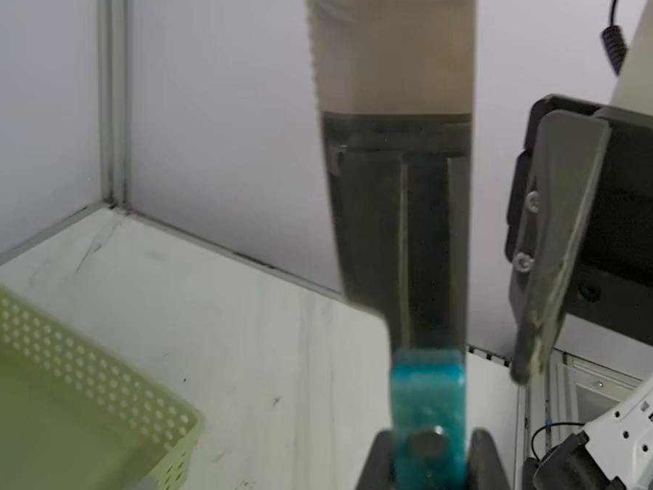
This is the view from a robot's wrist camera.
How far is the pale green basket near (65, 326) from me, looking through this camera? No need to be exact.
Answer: 58 centimeters.
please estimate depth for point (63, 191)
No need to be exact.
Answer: 86 centimeters.
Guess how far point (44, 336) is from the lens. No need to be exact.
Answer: 61 centimeters.
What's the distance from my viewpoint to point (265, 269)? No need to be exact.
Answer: 84 centimeters.
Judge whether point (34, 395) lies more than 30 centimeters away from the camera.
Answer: Yes.
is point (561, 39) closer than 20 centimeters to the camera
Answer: No.
